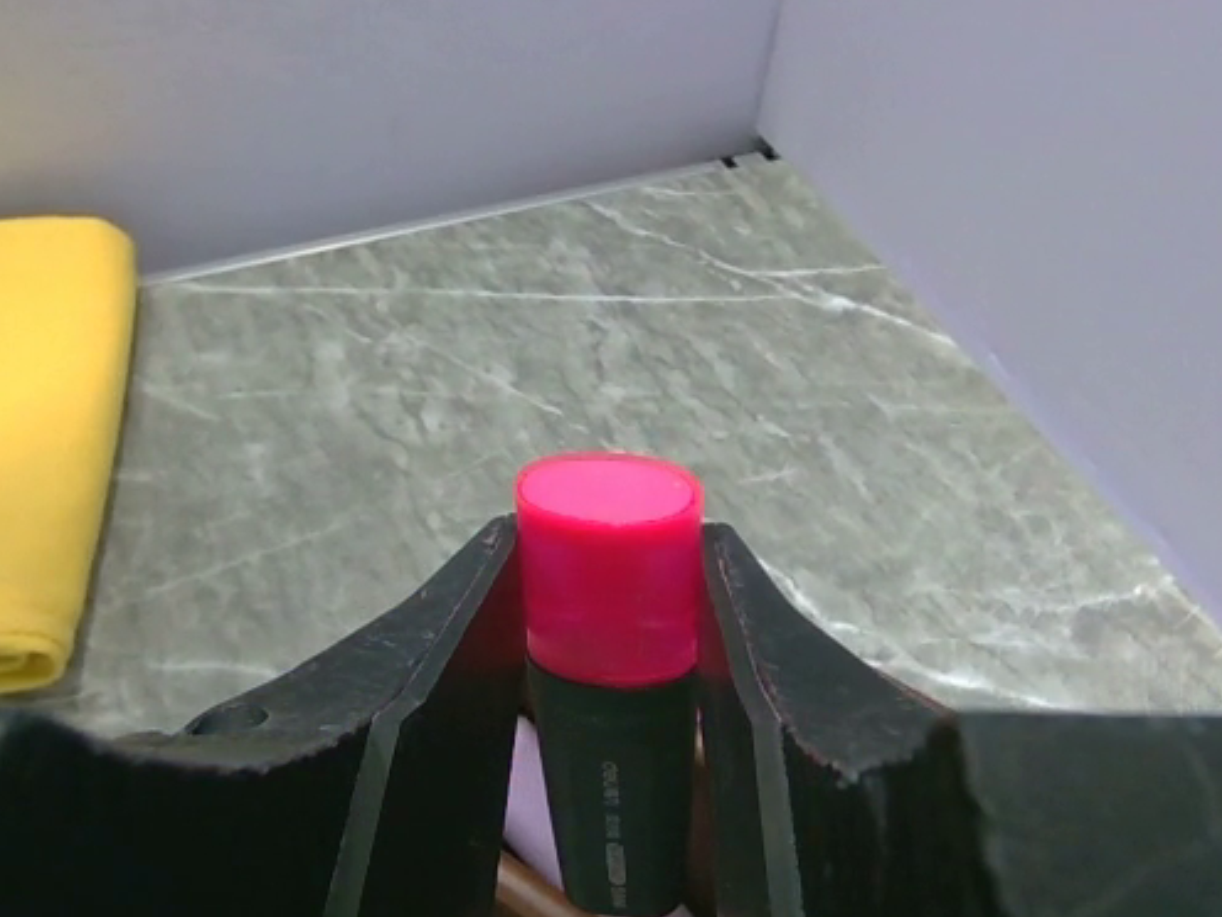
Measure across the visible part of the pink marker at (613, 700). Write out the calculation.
True size ≈ 7.0 cm
Endpoints: (607, 453), (620, 914)
Apparent size = √((620 - 607)² + (914 - 453)²) = 461 px
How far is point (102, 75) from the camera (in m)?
0.469
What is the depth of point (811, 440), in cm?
45.4
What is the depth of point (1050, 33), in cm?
41.7
